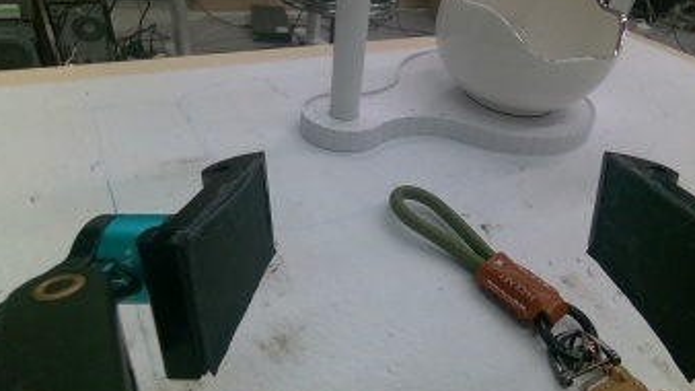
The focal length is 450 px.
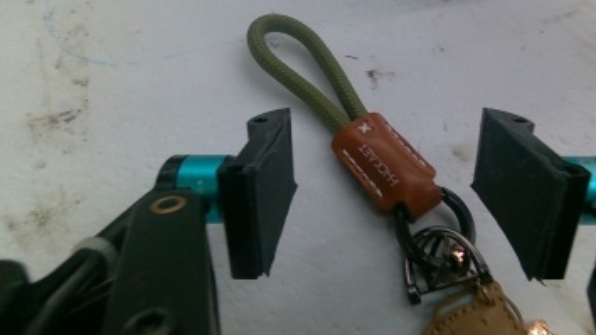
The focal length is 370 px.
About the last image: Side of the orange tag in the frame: right.
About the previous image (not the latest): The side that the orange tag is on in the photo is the right.
